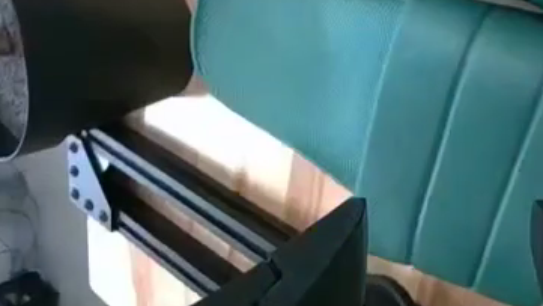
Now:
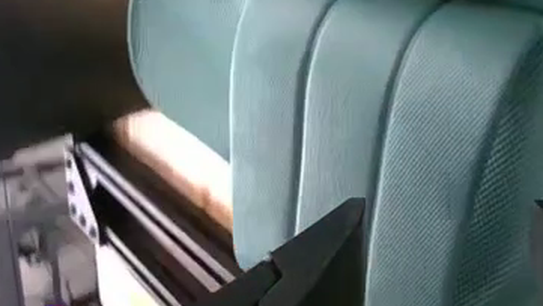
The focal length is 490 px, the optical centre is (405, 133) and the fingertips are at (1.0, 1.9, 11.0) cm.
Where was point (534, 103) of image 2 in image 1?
out of view
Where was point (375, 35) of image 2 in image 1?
[522, 58]
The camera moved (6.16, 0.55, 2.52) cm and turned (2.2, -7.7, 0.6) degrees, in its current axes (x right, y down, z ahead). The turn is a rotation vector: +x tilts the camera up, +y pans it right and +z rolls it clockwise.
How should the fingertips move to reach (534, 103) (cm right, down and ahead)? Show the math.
In image 1: out of view, so can't triangulate
Depth by eye ≈ 11.5 cm
Right of the camera = (x - centre x) * depth / focal length = (534 - 405) * 11.5 / 490 = 3.0 cm
Down from the camera = (y - centre y) * depth / focal length = (103 - 133) * 11.5 / 490 = -0.7 cm
From the fingertips = (right, down, depth) - fingertips = (3.0, -0.7, 11.5) - (1.0, 1.9, 11.0) = (2.0, -2.6, 0.5) cm
Between the fingers? no
